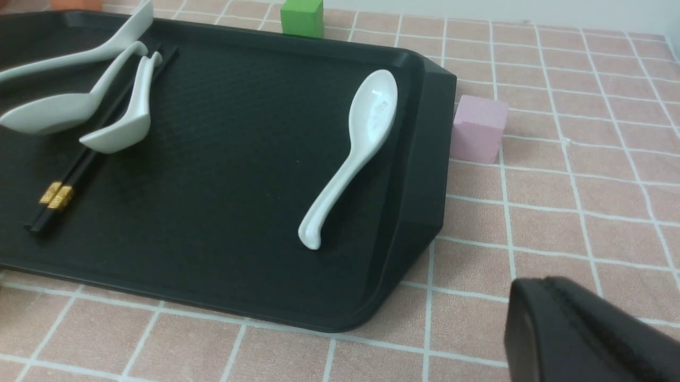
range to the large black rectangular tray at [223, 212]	0.322 metres.
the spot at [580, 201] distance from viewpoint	0.346 metres.
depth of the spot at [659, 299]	0.288 metres.
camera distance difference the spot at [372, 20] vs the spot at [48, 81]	0.115 metres.
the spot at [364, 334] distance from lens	0.264 metres.
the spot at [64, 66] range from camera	0.425 metres.
